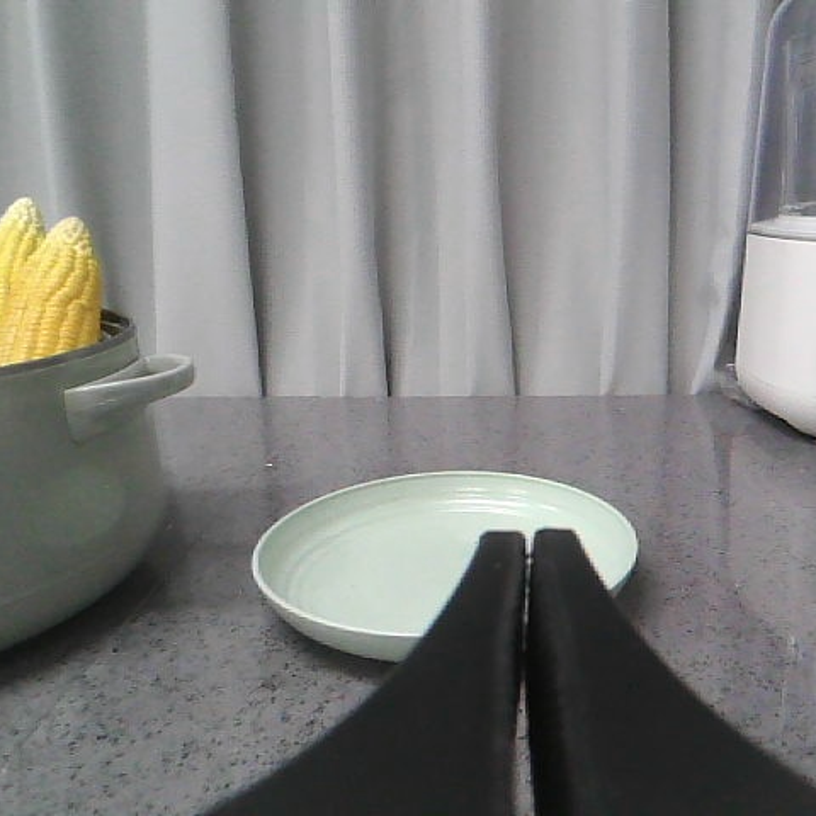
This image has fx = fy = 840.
[INFO] Euclidean distance to the white plate from fingertips (mm): 358
[INFO] Euclidean distance to the bright yellow husked corn cob seen at (51, 313) from fingertips (mm): 405
